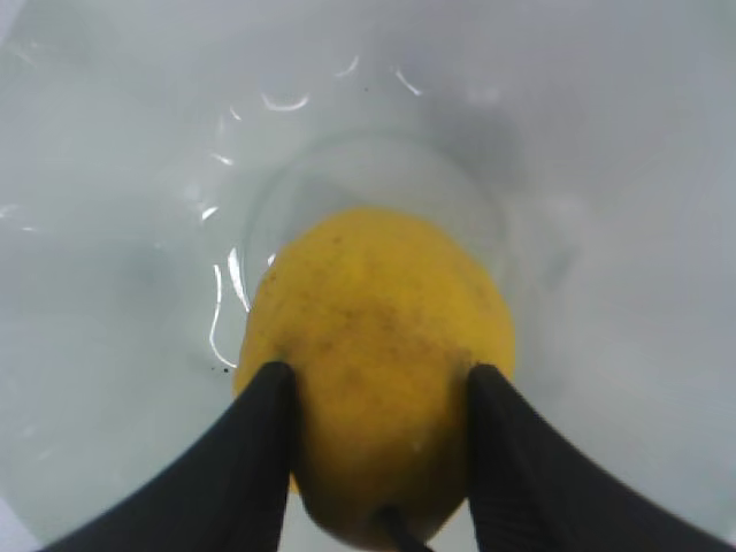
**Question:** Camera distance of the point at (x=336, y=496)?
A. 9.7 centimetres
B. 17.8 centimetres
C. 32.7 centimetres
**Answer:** A.

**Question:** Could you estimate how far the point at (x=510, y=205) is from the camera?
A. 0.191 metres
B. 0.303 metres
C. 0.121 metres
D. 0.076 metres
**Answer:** A.

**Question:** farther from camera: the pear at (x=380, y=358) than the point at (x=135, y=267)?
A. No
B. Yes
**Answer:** A.

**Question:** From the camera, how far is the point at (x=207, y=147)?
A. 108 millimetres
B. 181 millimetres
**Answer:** B.

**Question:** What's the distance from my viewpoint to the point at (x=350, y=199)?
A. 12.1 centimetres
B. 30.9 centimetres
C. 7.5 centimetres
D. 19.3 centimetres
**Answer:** D.

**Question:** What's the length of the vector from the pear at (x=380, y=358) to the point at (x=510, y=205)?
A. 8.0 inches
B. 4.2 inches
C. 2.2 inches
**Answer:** B.

